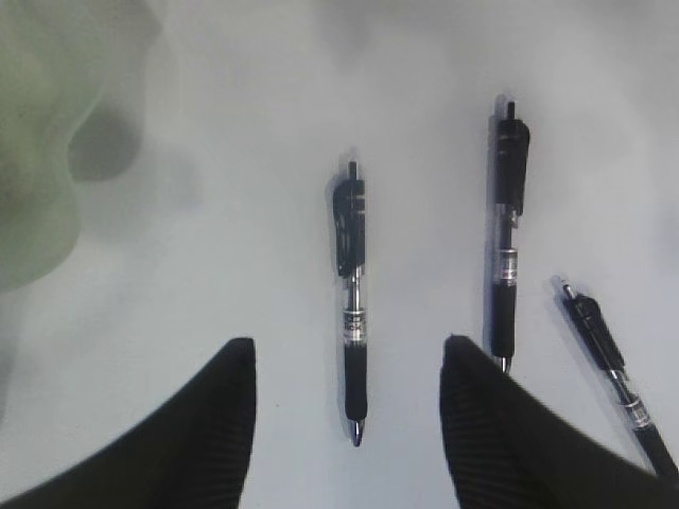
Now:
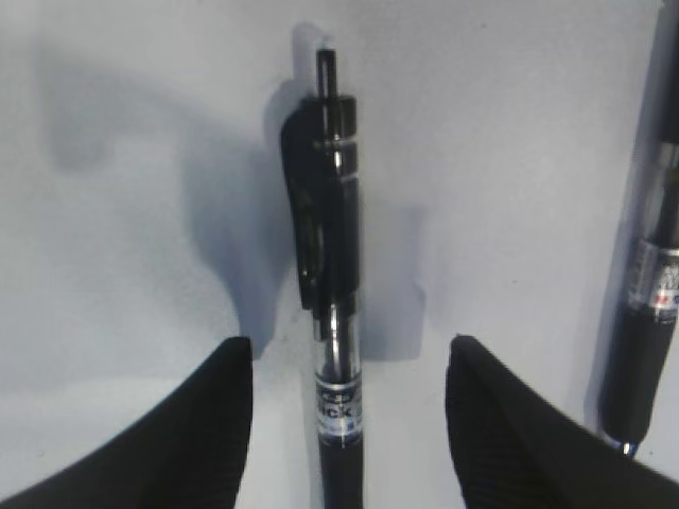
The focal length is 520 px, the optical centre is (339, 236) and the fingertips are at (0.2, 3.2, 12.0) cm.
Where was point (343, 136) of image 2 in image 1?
[359, 194]
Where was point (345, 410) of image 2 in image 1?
[358, 326]
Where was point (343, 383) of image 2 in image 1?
[357, 310]
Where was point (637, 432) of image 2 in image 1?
[509, 351]
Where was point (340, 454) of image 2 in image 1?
[354, 352]
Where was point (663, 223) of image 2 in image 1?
[502, 239]
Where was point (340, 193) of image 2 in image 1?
[357, 218]
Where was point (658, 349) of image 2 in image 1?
[509, 300]
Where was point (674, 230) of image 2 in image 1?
[506, 241]
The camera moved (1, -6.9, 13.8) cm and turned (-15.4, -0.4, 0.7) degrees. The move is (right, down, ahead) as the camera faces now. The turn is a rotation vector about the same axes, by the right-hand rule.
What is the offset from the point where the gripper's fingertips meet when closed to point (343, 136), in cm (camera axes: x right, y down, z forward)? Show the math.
Same point in image 1: (359, 194)
Lens distortion: small
With the camera's turn undone = (359, 194) rotated by (15.4, 0.4, -0.7) degrees = (363, 46)
Parallax in y = 46 - 136 = -90 px
Pixels from centre = 46 - 236 = -190 px
Depth = (focal length × move down - pixels from centre × move ahead) / parallax = (520 × (-6.9) - (-190) × 13.8) / (-90) = (-3588 - (-2622)) / (-90) = -966 / (-90) = 10.7 cm
Right of the camera = (x - centre x) × depth / focal length = (343 - 339) × 10.7 / 520 = 0.1 cm
Down from the camera = (y - centre y) × depth / focal length = (136 - 236) × 10.7 / 520 = -2.1 cm
Offset = (right, down, depth) - fingertips = (0.1, -2.1, 10.7) - (0.2, 3.2, 12.0) = (-0.1, -5.3, -1.3) cm
If I closed now, would that point be between the fingertips? no
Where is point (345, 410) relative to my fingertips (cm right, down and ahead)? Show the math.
Same point in image 1: (358, 326)
Lens distortion: small
With the camera's turn undone = (358, 326) rotated by (15.4, 0.4, -0.7) degrees = (362, 185)
Parallax in y = 185 - 410 = -225 px
Pixels from centre = 185 - 236 = -51 px
Depth = (focal length × move down - pixels from centre × move ahead) / parallax = (520 × (-6.9) - (-51) × 13.8) / (-225) = (-3588 - (-703.8)) / (-225) = -2884.2 / (-225) = 12.8 cm
Right of the camera = (x - centre x) × depth / focal length = (345 - 339) × 12.8 / 520 = 0.1 cm
Down from the camera = (y - centre y) × depth / focal length = (410 - 236) × 12.8 / 520 = 4.3 cm
Offset = (right, down, depth) - fingertips = (0.1, 4.3, 12.8) - (0.2, 3.2, 12.0) = (-0.1, 1.1, 0.8) cm
If I closed now, would that point be between the fingertips? maybe
